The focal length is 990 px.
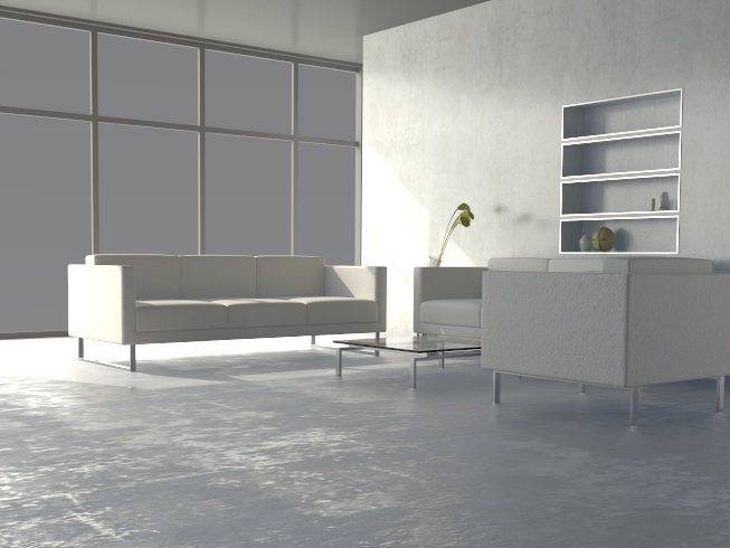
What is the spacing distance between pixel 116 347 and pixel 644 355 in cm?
430

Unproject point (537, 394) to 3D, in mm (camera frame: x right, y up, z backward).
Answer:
(827, -577, -4726)

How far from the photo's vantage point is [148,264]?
20.5 feet

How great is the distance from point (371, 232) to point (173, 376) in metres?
3.28

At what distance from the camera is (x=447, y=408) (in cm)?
425

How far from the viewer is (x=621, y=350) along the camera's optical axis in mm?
3793

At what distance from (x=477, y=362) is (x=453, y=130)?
213cm

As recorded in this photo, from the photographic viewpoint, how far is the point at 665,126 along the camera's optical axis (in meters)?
6.27

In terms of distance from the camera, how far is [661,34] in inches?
238

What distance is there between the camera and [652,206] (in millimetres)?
6214

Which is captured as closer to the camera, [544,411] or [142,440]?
[142,440]

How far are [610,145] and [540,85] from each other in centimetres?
65

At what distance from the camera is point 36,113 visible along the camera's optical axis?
7.76 meters

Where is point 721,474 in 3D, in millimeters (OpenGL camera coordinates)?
(1079, -607, -2954)

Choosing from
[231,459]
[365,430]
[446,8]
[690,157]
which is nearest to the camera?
[231,459]

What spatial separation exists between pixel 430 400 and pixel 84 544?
2.46 meters

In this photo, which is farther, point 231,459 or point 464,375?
point 464,375

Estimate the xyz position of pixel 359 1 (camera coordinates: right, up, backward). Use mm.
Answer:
(-39, 1968, -7286)

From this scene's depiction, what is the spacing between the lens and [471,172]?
290 inches

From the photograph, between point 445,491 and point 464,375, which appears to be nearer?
point 445,491

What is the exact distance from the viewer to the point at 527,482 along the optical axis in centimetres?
284

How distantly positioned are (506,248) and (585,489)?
4401mm

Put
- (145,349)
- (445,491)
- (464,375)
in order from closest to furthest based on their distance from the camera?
(445,491) → (464,375) → (145,349)
